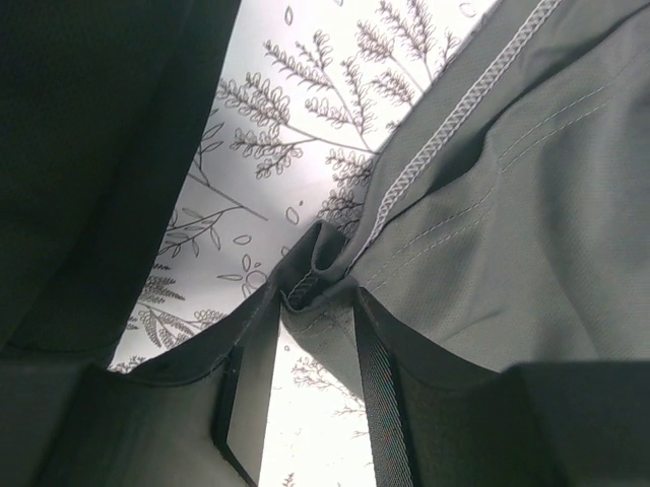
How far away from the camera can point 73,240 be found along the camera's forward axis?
0.105m

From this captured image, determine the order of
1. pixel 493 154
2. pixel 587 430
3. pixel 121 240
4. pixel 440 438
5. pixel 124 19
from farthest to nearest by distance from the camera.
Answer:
pixel 493 154 > pixel 121 240 > pixel 124 19 > pixel 440 438 > pixel 587 430

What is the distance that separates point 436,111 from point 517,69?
0.035 metres

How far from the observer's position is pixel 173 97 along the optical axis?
3.69 inches

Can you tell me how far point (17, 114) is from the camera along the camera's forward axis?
85mm

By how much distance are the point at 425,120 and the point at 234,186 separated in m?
0.074

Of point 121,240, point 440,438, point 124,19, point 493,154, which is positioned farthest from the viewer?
point 493,154

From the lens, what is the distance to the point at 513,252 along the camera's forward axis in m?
0.174

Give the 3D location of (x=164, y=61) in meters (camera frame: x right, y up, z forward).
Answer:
(-0.033, 0.040, 0.084)

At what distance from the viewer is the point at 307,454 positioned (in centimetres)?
19.9

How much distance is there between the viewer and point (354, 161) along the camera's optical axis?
0.148 m

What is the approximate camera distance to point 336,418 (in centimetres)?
19.5

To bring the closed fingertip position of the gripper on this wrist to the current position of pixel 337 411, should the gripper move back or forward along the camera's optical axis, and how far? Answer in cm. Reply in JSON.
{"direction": "forward", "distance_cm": 4.4}

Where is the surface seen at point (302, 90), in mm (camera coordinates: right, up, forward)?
(-5, 53, 135)

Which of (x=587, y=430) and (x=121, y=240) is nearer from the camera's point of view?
(x=587, y=430)

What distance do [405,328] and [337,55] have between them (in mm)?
92

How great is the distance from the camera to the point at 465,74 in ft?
0.470

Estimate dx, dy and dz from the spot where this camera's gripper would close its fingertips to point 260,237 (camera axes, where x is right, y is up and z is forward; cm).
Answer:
(-2.0, 2.2, 0.2)

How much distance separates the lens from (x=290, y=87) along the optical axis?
0.133 m

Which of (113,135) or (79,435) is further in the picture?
(113,135)

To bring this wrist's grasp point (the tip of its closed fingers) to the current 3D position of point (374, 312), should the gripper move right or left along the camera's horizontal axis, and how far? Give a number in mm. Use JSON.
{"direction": "right", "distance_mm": 18}

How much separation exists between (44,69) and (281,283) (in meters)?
0.101

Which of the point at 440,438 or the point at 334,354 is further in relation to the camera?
the point at 334,354

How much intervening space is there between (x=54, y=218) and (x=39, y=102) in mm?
29

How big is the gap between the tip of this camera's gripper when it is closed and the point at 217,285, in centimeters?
3.8

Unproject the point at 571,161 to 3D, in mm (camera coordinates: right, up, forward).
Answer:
(103, 35, 160)

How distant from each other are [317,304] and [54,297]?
8.8cm
